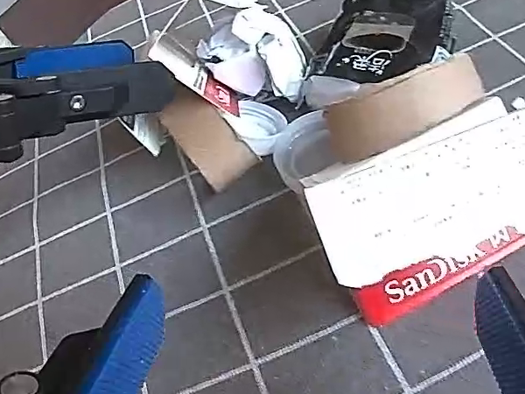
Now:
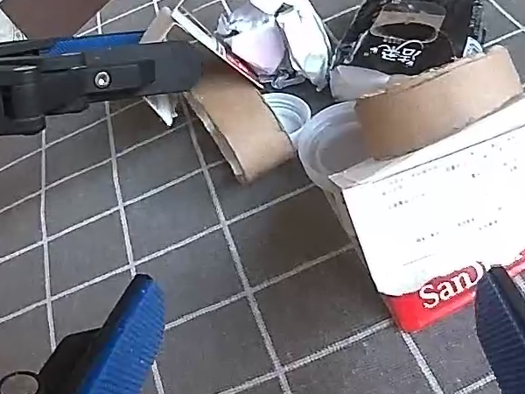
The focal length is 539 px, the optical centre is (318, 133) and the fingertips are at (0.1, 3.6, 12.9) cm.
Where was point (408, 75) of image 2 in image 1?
[374, 83]
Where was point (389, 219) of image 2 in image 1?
[347, 216]
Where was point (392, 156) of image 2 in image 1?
[358, 159]
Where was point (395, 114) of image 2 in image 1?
[360, 119]
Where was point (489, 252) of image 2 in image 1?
[447, 247]
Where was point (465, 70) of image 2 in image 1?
[427, 76]
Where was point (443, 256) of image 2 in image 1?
[400, 250]
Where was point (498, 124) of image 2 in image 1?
[455, 126]
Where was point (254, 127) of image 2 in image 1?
[224, 141]
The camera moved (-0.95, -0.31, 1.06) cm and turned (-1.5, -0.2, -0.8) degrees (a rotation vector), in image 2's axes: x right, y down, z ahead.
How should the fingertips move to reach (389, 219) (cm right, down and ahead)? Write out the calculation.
Same point in image 1: (347, 216)
Lens distortion: small
Corrected for the turn = (347, 216) rotated by (1.5, 0.2, 0.8) degrees = (348, 202)
Shift in x = 348 - 389 = -41 px
Pixels from centre = 348 - 318 = 30 px
Depth = (focal length * move right - pixels from centre * move ahead) / shift = (539 * (-0.95) - 30 * 1.06) / (-41) = (-512.05 - 31.8) / (-41) = -543.85 / (-41) = 13.3 cm
Right of the camera = (x - centre x) * depth / focal length = (389 - 318) * 13.3 / 539 = 1.8 cm
Down from the camera = (y - centre y) * depth / focal length = (219 - 133) * 13.3 / 539 = 2.1 cm
Offset = (right, down, depth) - fingertips = (1.8, 2.1, 13.3) - (0.1, 3.6, 12.9) = (1.7, -1.5, 0.4) cm
Would closing now pinch that exact spot? maybe
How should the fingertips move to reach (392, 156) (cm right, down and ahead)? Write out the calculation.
Same point in image 1: (358, 159)
Lens distortion: small
Corrected for the turn = (358, 159) rotated by (1.5, 0.2, 0.8) degrees = (360, 145)
Shift in x = 360 - 392 = -32 px
Pixels from centre = 360 - 318 = 42 px
Depth = (focal length * move right - pixels from centre * move ahead) / shift = (539 * (-0.95) - 42 * 1.06) / (-32) = (-512.05 - 44.52) / (-32) = -556.57 / (-32) = 17.4 cm
Right of the camera = (x - centre x) * depth / focal length = (392 - 318) * 17.4 / 539 = 2.4 cm
Down from the camera = (y - centre y) * depth / focal length = (156 - 133) * 17.4 / 539 = 0.7 cm
Offset = (right, down, depth) - fingertips = (2.4, 0.7, 17.4) - (0.1, 3.6, 12.9) = (2.3, -2.9, 4.5) cm
Would closing now pinch that exact spot? no
